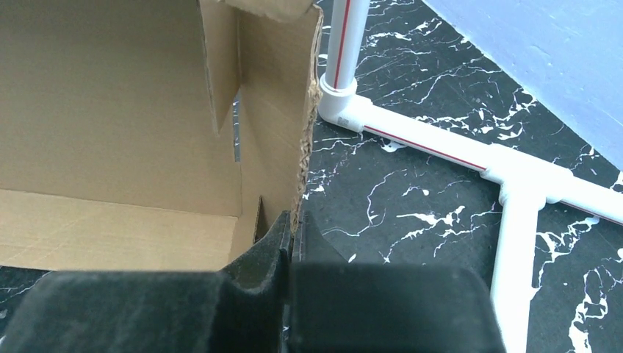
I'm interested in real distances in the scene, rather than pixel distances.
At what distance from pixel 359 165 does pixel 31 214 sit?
27.5 cm

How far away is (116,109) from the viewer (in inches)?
7.27

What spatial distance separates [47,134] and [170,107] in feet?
0.30

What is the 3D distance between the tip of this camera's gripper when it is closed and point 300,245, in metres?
0.05

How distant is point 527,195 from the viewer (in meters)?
0.27

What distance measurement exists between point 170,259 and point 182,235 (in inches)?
0.78

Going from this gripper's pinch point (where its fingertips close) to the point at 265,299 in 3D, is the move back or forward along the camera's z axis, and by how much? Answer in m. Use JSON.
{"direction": "back", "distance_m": 0.100}

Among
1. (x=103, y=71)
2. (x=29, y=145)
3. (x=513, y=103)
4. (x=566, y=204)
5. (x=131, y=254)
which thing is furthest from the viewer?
(x=513, y=103)

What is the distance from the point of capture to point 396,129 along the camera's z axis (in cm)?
29.7

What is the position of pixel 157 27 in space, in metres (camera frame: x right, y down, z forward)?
(-0.073, -0.072, 0.149)

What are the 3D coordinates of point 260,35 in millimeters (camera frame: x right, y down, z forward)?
(-20, -56, 124)

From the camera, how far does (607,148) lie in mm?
326

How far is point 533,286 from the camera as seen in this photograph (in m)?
0.26

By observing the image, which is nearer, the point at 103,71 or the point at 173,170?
the point at 103,71

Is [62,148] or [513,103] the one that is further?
[513,103]

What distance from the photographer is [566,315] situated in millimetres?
247

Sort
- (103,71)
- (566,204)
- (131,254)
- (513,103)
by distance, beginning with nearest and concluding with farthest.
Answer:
(103,71) < (131,254) < (566,204) < (513,103)

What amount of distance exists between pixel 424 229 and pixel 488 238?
0.187 ft

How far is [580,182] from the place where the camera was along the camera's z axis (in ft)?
0.91

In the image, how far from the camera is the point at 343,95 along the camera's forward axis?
0.28m

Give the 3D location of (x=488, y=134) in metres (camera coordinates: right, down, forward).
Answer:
(0.185, -0.048, 0.331)

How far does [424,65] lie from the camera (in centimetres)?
37.6

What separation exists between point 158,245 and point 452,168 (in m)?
0.27

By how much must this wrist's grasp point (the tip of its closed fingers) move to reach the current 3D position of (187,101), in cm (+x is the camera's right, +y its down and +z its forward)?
(-6.2, -6.2, 3.0)

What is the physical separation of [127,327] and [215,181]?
20.9 centimetres

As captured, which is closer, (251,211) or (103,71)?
(103,71)

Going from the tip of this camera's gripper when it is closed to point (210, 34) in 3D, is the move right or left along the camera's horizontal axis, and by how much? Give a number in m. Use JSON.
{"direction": "left", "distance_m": 0.030}
